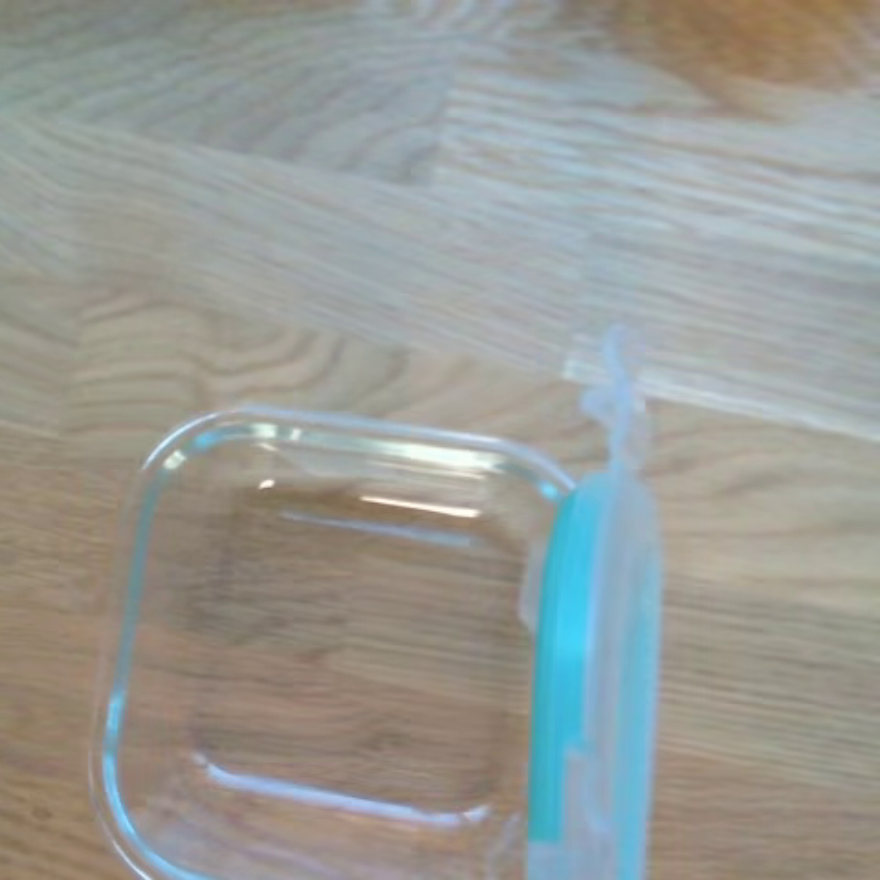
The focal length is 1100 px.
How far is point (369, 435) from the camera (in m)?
0.34
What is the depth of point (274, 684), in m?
0.34
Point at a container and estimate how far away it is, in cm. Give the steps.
Position in the image: (380, 664)
Endpoints: (114, 607), (659, 607)
Apparent size = 659 - 114 = 545 px
True size: about 16.5 cm
Depth = focal length * true size / apparent size = 1100 * 16.5 / 545 = 33.3 cm
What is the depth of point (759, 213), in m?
0.33
